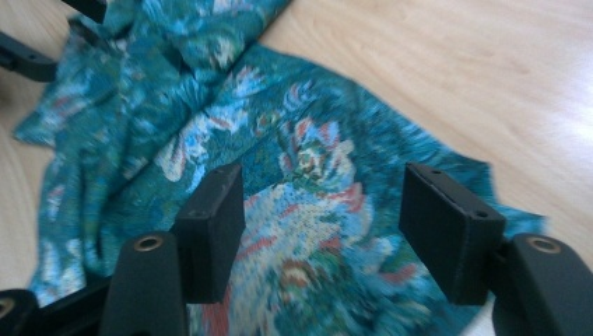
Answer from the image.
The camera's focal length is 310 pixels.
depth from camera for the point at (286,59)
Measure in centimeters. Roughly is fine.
About 23cm.
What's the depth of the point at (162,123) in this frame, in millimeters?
Estimated at 200mm.
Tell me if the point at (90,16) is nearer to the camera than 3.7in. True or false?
false
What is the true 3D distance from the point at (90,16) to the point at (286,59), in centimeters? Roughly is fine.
It's about 16cm.
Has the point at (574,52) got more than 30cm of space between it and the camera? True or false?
false
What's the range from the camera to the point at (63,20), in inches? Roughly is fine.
It's roughly 12in from the lens.
